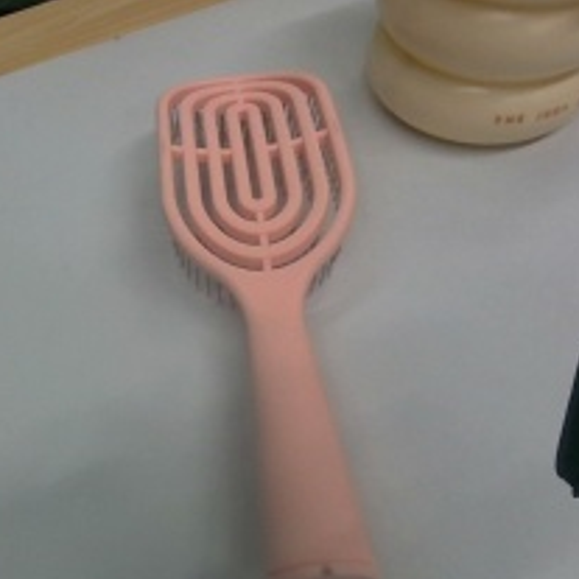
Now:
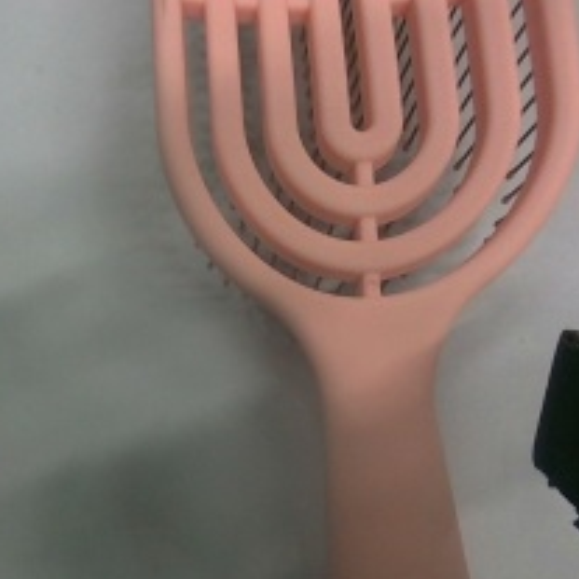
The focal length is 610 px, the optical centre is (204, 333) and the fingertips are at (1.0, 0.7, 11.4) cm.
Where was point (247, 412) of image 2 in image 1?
[212, 367]
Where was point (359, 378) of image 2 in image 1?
[263, 308]
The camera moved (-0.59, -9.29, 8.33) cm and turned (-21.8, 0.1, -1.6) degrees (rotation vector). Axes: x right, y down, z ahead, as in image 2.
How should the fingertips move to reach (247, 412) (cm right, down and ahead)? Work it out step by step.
In image 1: (212, 367)
Lens distortion: small
Corrected for the turn = (212, 367) rotated by (21.8, -0.1, 1.6) degrees = (214, 128)
Shift in y = 128 - 412 = -284 px
Pixels from centre = 128 - 333 = -205 px
Depth = (focal length × move down - pixels from centre × move ahead) / shift = (610 × (-9.29) - (-205) × 8.33) / (-284) = (-5666.9 - (-1707.65)) / (-284) = -3959.25 / (-284) = 13.9 cm
Right of the camera = (x - centre x) × depth / focal length = (247 - 204) × 13.9 / 610 = 1.0 cm
Down from the camera = (y - centre y) × depth / focal length = (412 - 333) × 13.9 / 610 = 1.8 cm
Offset = (right, down, depth) - fingertips = (1.0, 1.8, 13.9) - (1.0, 0.7, 11.4) = (0.0, 1.1, 2.5) cm
Between the fingers? no
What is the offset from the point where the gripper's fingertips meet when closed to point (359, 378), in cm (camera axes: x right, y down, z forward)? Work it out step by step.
In image 1: (263, 308)
Lens distortion: small
Corrected for the turn = (263, 308) rotated by (21.8, -0.1, 1.6) degrees = (272, 62)
Shift in y = 62 - 378 = -316 px
Pixels from centre = 62 - 333 = -271 px
Depth = (focal length × move down - pixels from centre × move ahead) / shift = (610 × (-9.29) - (-271) × 8.33) / (-316) = (-5666.9 - (-2257.43)) / (-316) = -3409.47 / (-316) = 10.8 cm
Right of the camera = (x - centre x) × depth / focal length = (359 - 204) × 10.8 / 610 = 2.7 cm
Down from the camera = (y - centre y) × depth / focal length = (378 - 333) × 10.8 / 610 = 0.8 cm
Offset = (right, down, depth) - fingertips = (2.7, 0.8, 10.8) - (1.0, 0.7, 11.4) = (1.7, 0.1, -0.6) cm
Between the fingers? yes
